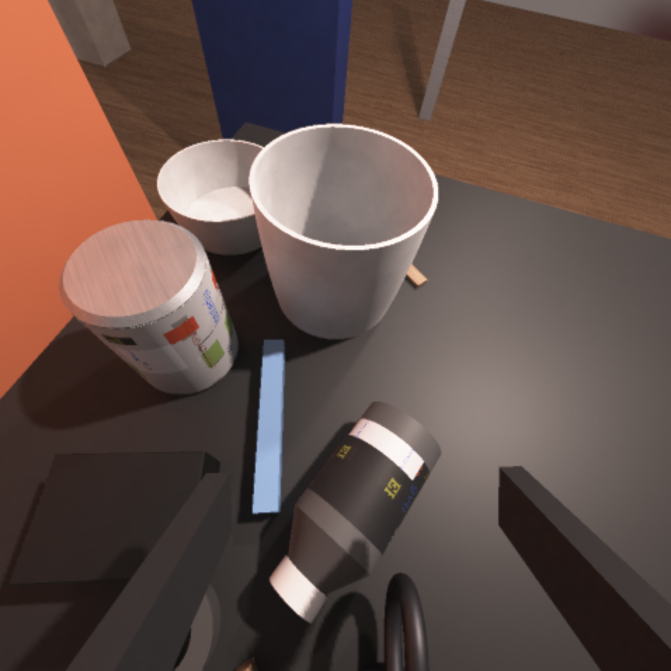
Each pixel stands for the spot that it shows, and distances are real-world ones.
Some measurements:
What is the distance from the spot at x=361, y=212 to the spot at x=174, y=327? around 18.9 centimetres
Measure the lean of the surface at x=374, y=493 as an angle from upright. around 82 degrees
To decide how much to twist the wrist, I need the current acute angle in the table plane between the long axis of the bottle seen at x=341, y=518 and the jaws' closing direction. around 51 degrees
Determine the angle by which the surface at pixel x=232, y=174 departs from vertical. around 12 degrees
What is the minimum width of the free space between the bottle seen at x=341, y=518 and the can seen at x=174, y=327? around 10.2 centimetres
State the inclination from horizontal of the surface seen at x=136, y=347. around 90 degrees
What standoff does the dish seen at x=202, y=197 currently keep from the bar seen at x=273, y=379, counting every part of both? around 10.1 centimetres
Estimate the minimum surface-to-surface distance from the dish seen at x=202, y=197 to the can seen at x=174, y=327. around 5.8 centimetres
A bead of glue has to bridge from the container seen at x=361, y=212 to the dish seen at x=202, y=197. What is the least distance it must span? around 2.0 centimetres
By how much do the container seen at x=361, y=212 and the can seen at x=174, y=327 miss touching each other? around 3.6 centimetres
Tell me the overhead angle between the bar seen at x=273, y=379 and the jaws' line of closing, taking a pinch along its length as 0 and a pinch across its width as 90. around 88 degrees
